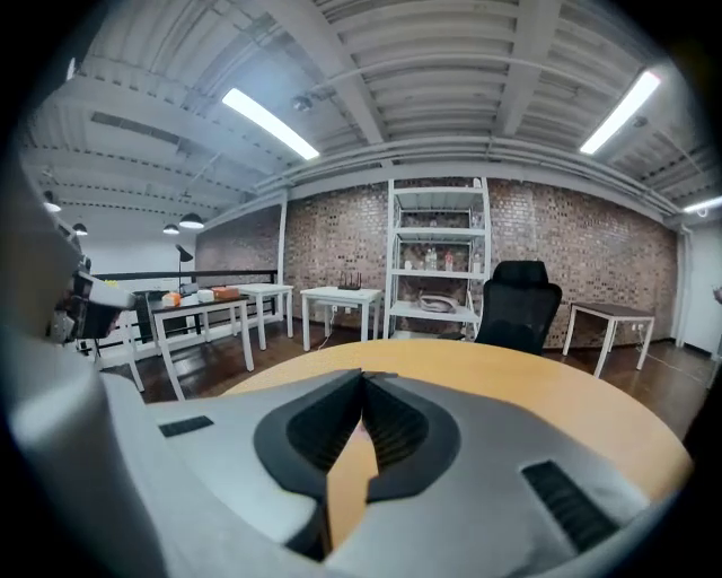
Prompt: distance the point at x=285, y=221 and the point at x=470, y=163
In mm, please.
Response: 3861 mm

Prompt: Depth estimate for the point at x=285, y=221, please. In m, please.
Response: Approximately 3.72 m.

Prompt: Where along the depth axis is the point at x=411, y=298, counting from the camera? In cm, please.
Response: That's 256 cm.

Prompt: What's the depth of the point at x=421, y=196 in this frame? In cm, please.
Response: It's about 185 cm away.

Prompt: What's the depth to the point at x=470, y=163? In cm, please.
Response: 211 cm.

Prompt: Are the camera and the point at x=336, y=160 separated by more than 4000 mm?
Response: No.

